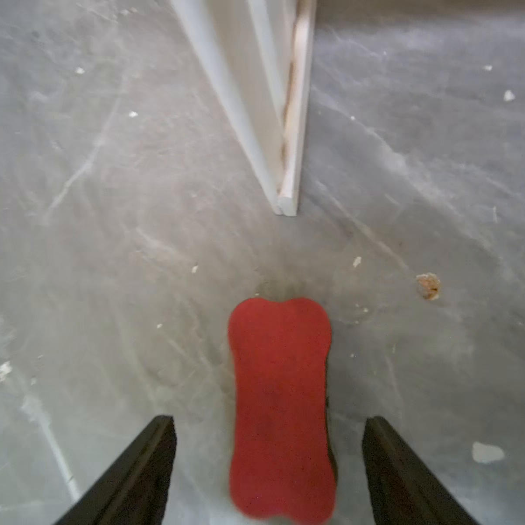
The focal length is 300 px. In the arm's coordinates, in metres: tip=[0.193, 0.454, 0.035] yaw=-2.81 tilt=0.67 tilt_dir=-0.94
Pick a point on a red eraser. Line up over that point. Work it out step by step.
Red eraser: at (277, 355)
Spot straight below the gripper: (271, 422)
Gap right in the image: about 0.002 m
Gap up in the image: about 0.021 m
Image right, in the arm's axes = (cos(yaw), sin(yaw)) = (cos(-2.81), sin(-2.81)) = (-0.946, -0.326)
Image up, in the arm's axes = (-sin(yaw), cos(yaw)) = (0.326, -0.946)
Move = gap right * image right + gap up * image up = 0.002 * (-0.946, -0.326) + 0.021 * (0.326, -0.946) = (0.005, -0.021) m
Goal = tip + move = (0.193, 0.454) + (0.005, -0.021) = (0.198, 0.433) m
Length of the move = sqrt(0.005^2 + (-0.021)^2) = 0.022 m
Lined up already (within 0.02 m)? 0.022 >= 0.02, so no
